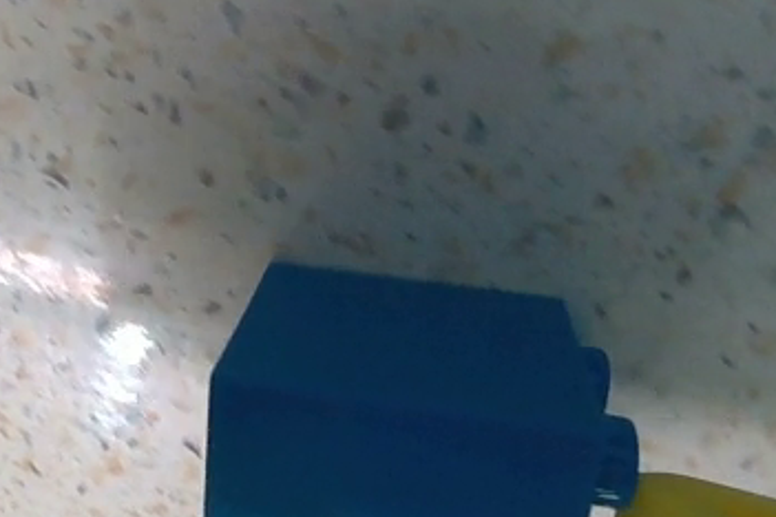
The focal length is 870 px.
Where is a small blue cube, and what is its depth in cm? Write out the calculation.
Pixel: (396, 478)
Endpoints: (206, 448), (629, 503)
Span in pixels = sqrt((629 - 206)**2 + (503 - 448)**2) = 427 px
Actual span ~ 4.4 cm
Distance = focal length * actual span / span in pixels = 870 * 4.4 / 427 = 9.0 cm
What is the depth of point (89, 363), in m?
0.125
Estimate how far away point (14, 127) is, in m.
0.116
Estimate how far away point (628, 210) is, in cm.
10.5
